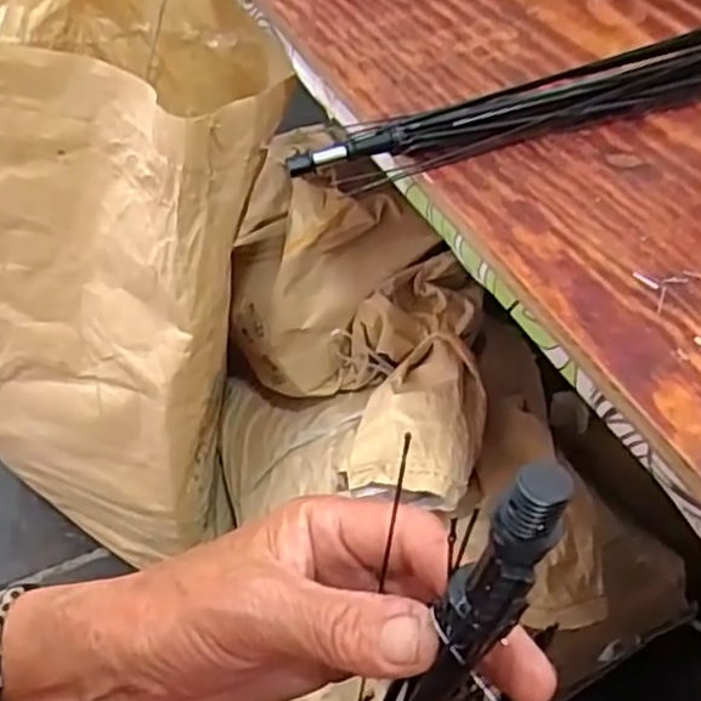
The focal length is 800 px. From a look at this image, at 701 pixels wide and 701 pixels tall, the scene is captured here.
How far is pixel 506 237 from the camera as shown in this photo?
1.518 ft

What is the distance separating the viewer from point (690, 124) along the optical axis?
1.802 feet

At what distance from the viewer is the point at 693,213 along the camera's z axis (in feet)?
1.555

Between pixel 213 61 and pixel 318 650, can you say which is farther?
pixel 213 61

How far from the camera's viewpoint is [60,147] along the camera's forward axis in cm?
78.4

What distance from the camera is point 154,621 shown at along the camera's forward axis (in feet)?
0.835

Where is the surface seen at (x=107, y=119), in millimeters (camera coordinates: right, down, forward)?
(-226, -215, 752)

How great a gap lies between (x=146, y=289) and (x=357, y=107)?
1.100ft

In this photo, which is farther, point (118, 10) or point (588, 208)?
point (118, 10)

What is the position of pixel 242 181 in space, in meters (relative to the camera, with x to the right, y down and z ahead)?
(-0.097, -0.152, 0.721)

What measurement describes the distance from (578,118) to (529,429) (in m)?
0.315

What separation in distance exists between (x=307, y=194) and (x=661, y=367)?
20.03 inches

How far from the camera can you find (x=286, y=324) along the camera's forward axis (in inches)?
33.89

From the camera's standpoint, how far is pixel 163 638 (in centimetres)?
25.0

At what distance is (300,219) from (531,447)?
323mm

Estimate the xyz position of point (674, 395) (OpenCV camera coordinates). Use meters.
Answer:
(0.154, 0.021, 0.373)

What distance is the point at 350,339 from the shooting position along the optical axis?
0.864m

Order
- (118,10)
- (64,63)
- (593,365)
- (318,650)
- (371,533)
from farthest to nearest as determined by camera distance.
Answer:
(118,10) > (64,63) > (593,365) > (371,533) > (318,650)

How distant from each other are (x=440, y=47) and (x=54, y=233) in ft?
1.487

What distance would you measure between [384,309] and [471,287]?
0.110 m

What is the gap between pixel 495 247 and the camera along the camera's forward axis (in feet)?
1.502

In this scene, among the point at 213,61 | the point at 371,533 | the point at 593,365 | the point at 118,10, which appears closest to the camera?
the point at 371,533

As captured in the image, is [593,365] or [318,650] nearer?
[318,650]
